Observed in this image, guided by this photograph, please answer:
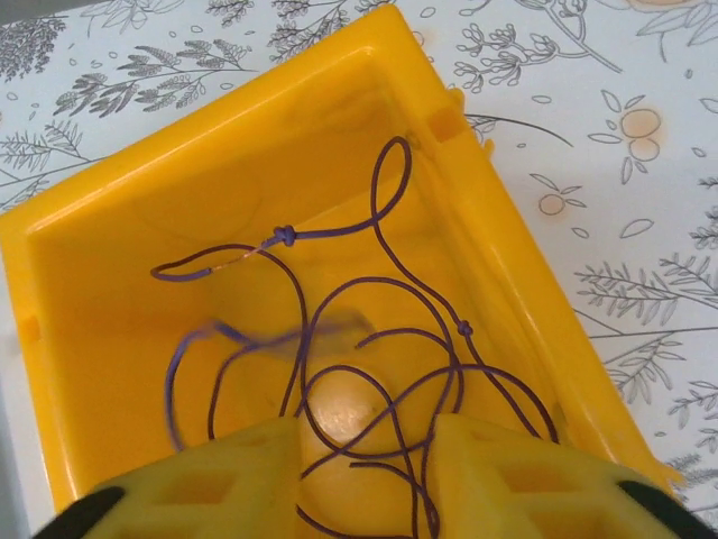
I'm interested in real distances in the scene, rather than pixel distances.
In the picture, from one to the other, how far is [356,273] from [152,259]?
0.072 meters

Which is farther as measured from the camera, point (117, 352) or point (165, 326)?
point (165, 326)

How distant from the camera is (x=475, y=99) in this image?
17.3cm

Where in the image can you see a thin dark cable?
(463,328)

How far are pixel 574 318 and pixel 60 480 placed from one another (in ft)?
0.390

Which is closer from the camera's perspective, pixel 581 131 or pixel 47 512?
pixel 581 131

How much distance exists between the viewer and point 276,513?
0.234ft

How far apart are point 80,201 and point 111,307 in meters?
0.033

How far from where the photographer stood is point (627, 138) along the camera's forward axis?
0.158 metres

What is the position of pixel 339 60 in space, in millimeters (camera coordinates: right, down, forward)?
(-5, -49, 102)

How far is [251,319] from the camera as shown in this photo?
176 millimetres

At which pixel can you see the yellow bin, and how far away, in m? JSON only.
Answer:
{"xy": [168, 145], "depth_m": 0.108}

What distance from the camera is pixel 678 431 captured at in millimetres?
142

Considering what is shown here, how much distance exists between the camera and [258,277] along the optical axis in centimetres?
17.9

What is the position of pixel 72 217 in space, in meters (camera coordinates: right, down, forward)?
(-0.075, -0.013, 0.113)

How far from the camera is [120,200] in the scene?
0.114 meters

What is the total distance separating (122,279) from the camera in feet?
0.443

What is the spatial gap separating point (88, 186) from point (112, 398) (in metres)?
0.056
